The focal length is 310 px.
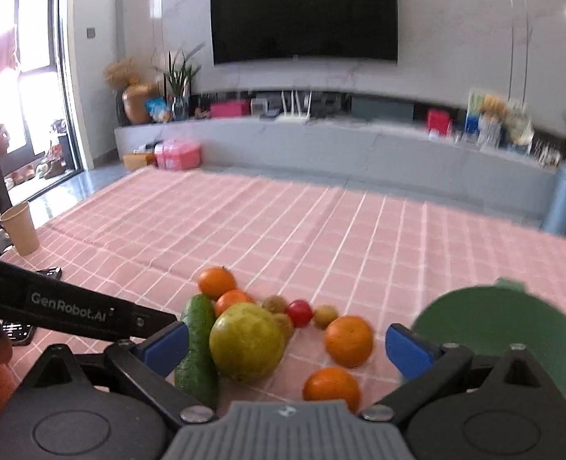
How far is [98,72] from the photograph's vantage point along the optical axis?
83.34 inches

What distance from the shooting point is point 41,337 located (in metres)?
0.27

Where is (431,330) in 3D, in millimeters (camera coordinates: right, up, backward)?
(113, -75, -205)

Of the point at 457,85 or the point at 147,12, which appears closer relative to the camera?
the point at 457,85

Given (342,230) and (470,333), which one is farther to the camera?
(342,230)

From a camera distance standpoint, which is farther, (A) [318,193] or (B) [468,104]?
(B) [468,104]

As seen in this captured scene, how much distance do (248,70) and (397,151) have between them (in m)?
1.11

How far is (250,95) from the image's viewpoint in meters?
1.97

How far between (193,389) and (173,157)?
1.92 meters

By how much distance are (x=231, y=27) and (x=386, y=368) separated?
205.3 centimetres

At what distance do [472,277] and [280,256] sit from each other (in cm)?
25.9

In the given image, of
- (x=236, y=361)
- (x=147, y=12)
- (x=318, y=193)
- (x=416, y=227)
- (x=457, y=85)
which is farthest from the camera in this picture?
(x=147, y=12)

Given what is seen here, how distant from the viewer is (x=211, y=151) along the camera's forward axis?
78.82 inches

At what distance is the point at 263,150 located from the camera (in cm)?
184.1

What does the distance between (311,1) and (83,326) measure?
1891mm

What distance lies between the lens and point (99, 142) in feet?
7.80

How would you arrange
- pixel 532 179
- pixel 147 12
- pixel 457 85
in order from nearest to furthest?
pixel 532 179 → pixel 457 85 → pixel 147 12

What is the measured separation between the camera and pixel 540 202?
124.0 cm

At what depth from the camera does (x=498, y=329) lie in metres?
0.21

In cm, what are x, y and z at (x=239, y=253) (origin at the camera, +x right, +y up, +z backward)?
(-5.9, -3.2, -41.5)

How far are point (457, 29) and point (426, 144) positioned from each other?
2.411 feet

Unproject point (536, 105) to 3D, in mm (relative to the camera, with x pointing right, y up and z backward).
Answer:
(1439, 756, -1209)

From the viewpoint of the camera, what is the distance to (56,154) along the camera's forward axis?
248.6 cm
